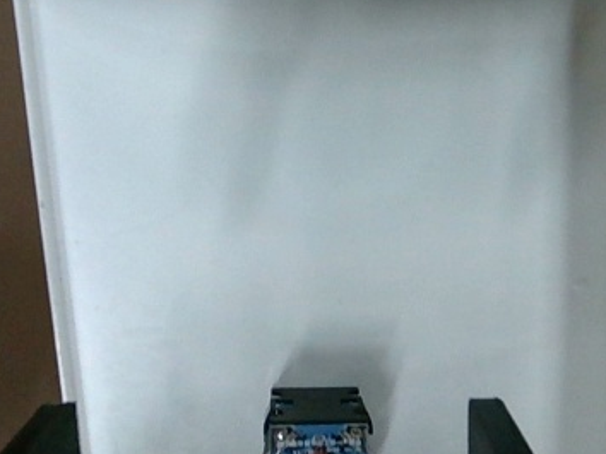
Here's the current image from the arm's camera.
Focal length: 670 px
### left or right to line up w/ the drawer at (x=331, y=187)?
right

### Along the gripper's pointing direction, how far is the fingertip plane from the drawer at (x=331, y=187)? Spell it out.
seventy-eight millimetres

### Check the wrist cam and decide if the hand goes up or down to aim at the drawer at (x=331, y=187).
up

